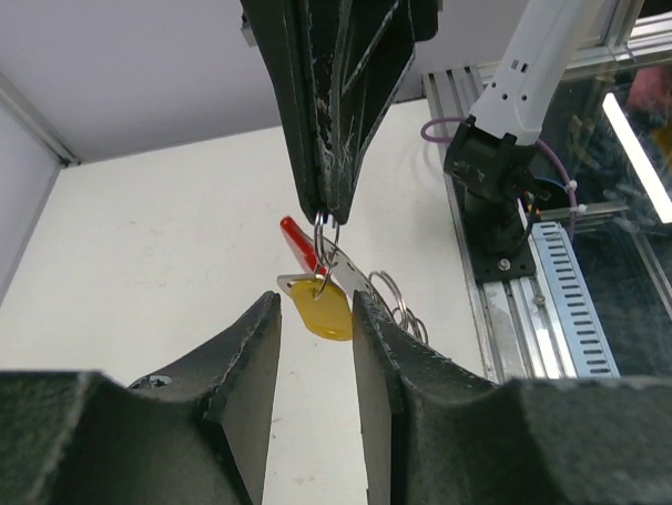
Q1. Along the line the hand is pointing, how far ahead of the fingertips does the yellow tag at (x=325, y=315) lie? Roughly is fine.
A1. 1 centimeter

